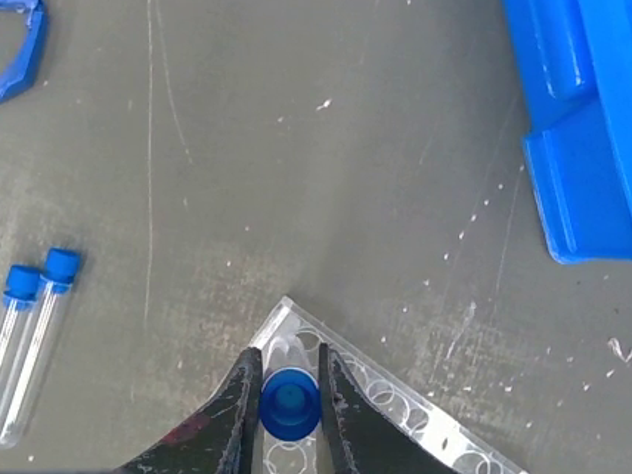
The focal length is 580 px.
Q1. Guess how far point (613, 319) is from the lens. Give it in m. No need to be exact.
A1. 0.24 m

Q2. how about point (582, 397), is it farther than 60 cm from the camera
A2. No

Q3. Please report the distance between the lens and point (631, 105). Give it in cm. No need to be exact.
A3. 16 cm

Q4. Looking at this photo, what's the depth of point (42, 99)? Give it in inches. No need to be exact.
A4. 10 in

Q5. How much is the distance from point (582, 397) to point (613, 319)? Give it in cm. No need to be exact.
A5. 4 cm

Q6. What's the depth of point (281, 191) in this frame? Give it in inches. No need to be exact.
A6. 10 in

